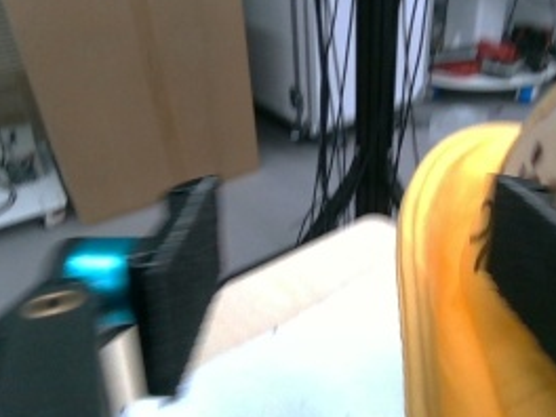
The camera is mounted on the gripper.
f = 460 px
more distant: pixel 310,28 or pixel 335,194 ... pixel 310,28
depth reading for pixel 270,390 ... 1 foot
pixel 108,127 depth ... 5 feet
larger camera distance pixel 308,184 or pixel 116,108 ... pixel 308,184
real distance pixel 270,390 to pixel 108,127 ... 5 feet
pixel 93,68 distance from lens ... 5 feet
